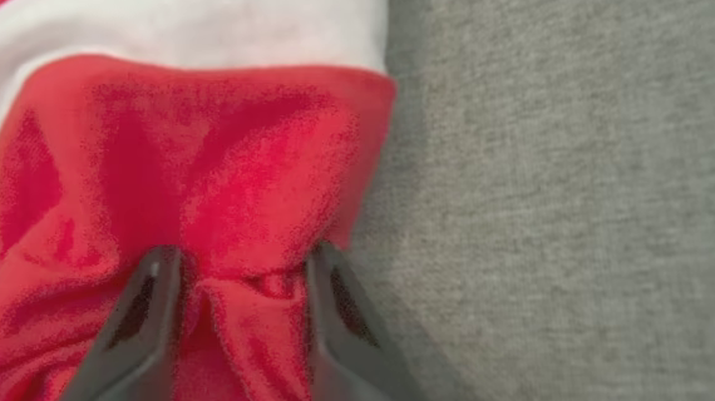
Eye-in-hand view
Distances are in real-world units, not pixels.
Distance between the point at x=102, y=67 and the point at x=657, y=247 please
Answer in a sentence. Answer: The distance is about 8.4 centimetres.
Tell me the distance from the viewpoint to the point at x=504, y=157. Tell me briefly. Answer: Roughly 10.8 centimetres.
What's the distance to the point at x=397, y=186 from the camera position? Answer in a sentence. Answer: I'd estimate 11.3 centimetres.
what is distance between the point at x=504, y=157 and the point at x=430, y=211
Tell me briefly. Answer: 1.4 centimetres
